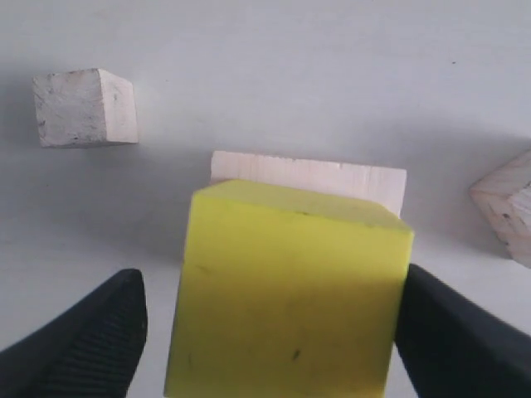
(1) What should the robot do to move the large pale wood cube at [85, 107] to where the yellow cube at [294, 274] is? Give the distances along the camera's left/right, up/down and forward/back. Use centimeters. Use signs: + is right and down and forward.
Solution: [+10.2, +6.4, -11.0]
(2) If the gripper's fingertips can go 3 cm, is the medium pale wood cube at [380, 186] close enough to reach in a straight line?
Solution: No.
